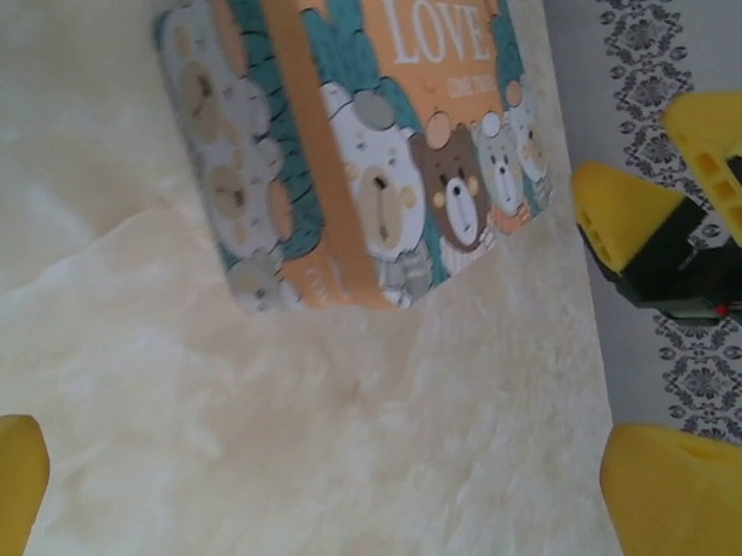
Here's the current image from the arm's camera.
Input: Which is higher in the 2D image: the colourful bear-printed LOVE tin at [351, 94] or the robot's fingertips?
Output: The colourful bear-printed LOVE tin at [351, 94].
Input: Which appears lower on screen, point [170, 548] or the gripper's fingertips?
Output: Point [170, 548].
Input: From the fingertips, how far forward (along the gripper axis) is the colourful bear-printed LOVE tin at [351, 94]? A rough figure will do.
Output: 110 millimetres.
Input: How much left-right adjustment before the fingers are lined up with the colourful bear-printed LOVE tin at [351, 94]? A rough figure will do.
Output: 9 millimetres right.
